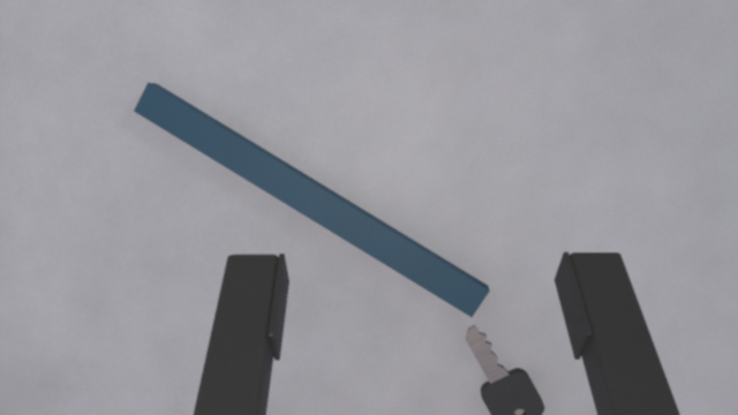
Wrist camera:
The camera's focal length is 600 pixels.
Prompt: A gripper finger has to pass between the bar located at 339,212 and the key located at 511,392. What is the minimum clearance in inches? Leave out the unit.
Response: 0.2

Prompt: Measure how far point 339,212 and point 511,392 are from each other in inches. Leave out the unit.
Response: 3.4

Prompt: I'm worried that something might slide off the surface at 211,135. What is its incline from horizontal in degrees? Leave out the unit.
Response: 0

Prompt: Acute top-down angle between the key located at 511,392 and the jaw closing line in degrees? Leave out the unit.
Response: 61

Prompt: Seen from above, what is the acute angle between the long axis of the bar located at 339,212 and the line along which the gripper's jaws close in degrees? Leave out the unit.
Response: 31

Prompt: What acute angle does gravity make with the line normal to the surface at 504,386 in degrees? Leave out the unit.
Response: 0

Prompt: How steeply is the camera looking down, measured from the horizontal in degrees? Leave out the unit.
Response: 79

